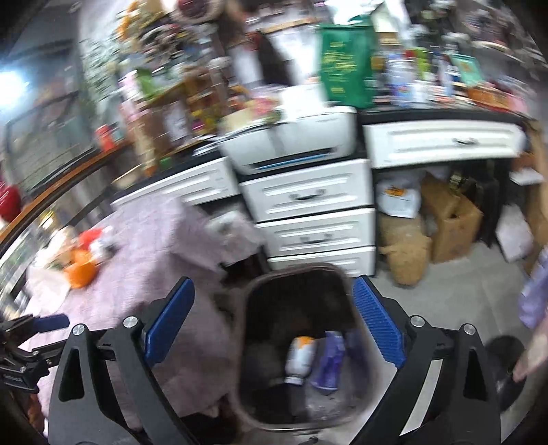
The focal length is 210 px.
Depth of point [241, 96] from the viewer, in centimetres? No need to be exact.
87 cm.
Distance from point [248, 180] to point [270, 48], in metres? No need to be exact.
0.63 m.
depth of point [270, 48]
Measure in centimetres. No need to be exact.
70 cm.
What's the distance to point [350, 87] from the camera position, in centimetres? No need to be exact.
55 cm.
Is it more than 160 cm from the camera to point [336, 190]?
No.
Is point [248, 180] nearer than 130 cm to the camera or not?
Yes.
